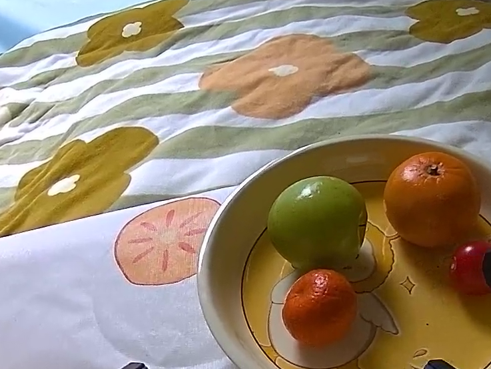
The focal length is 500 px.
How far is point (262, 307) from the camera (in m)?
0.283
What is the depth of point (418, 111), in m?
0.708
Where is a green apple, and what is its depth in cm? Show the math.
Pixel: (318, 217)
Opposite edges: (267, 224), (366, 221)
Span in pixels = sqrt((366 - 267)**2 + (224 - 221)**2) = 99 px
Real span ~ 5.5 cm
Depth = focal length * real span / span in pixels = 500 * 5.5 / 99 = 27.8 cm
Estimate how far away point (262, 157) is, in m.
0.675
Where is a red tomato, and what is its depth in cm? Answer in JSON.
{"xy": [466, 267], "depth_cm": 25.7}
